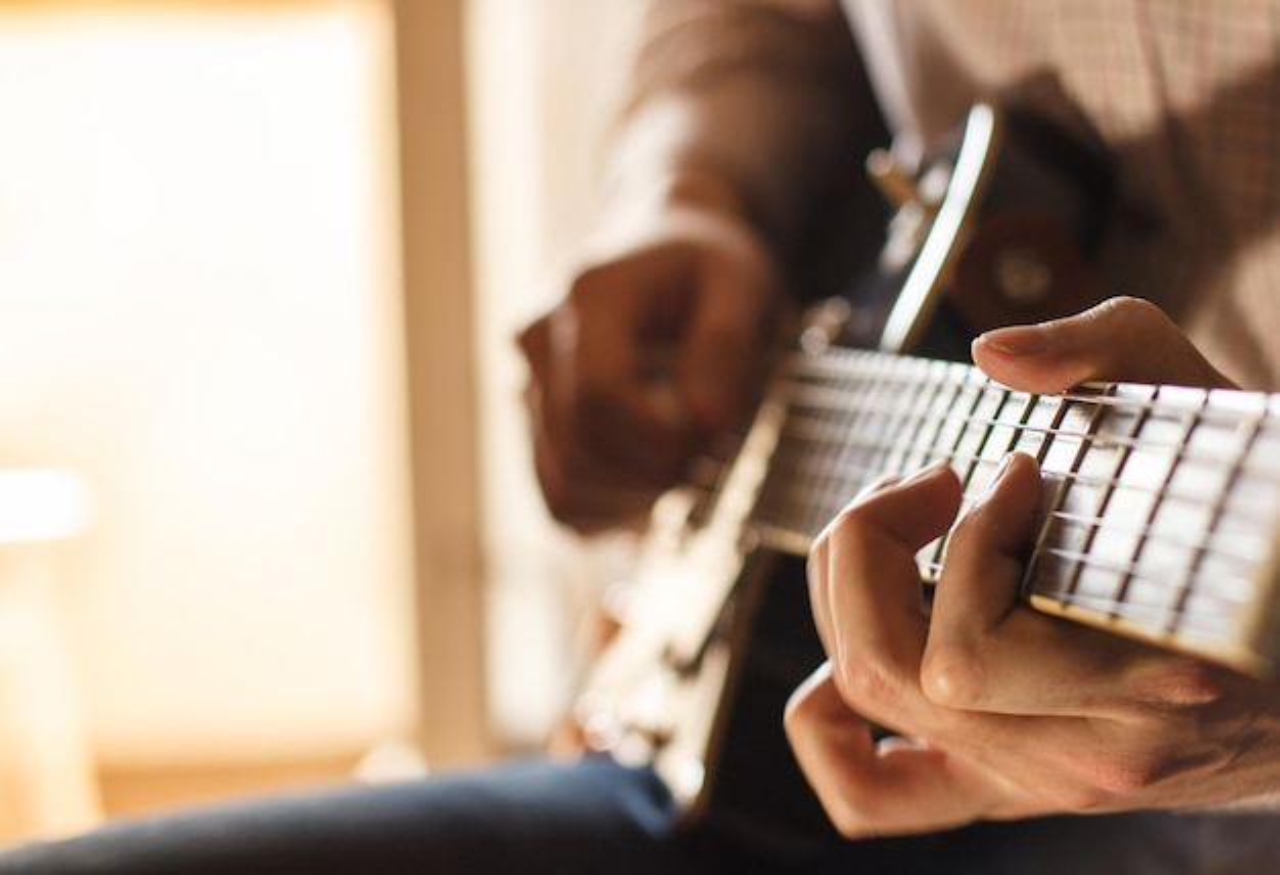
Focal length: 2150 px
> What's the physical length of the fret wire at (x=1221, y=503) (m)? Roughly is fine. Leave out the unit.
0.05
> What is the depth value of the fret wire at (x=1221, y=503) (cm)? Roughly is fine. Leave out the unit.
47
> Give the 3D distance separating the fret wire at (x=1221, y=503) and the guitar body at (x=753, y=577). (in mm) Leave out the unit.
378
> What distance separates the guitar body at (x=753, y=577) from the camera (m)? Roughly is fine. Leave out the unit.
0.84
